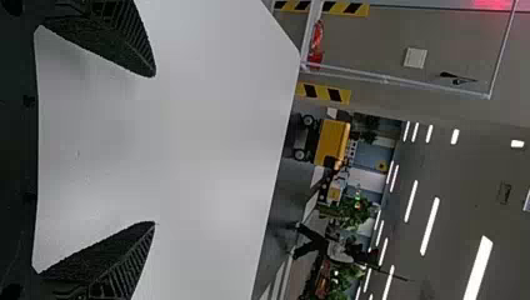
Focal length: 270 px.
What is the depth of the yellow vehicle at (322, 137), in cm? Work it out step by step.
True size ≈ 69.9 cm
Opposite edges: (317, 164), (326, 119)
Apparent size = √((326 − 317)² + (164 − 119)²) = 46 px
Distance = focal length × true size ÷ apparent size = 270 × 69.9 ÷ 46 = 410.3 cm
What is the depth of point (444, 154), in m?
6.026
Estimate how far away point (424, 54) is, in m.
1.815
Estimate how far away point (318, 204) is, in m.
8.477
